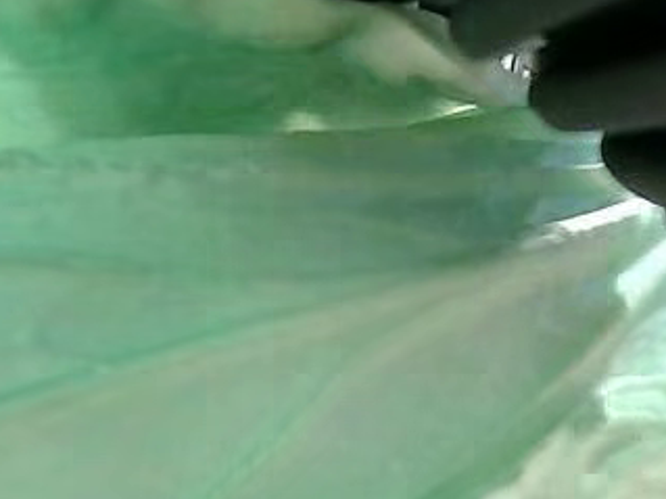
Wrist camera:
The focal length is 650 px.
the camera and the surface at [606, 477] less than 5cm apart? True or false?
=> false
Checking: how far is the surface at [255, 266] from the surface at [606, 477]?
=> 6.9cm
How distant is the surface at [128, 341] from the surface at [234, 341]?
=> 1.6cm
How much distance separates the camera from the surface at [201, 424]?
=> 9.6cm
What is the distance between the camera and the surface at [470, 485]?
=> 10.2cm
